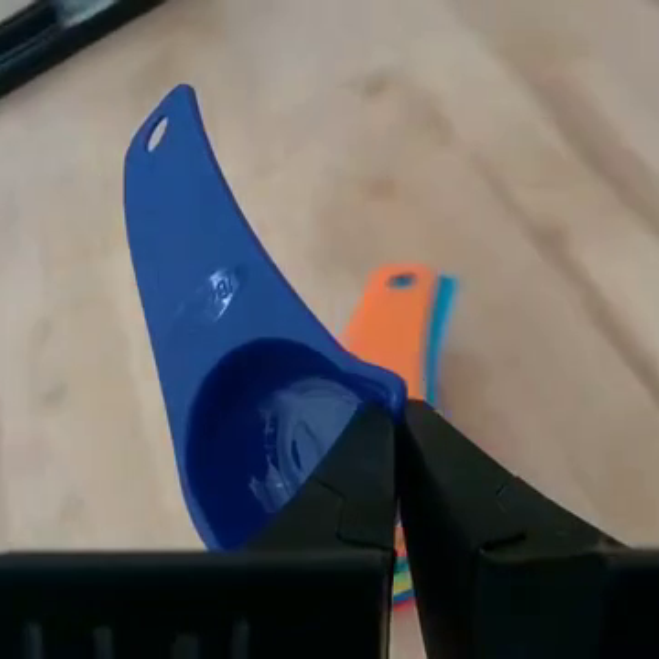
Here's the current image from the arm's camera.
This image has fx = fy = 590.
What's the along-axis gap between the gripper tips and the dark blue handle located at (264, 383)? 0.02 m
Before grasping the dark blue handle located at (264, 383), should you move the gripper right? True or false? False
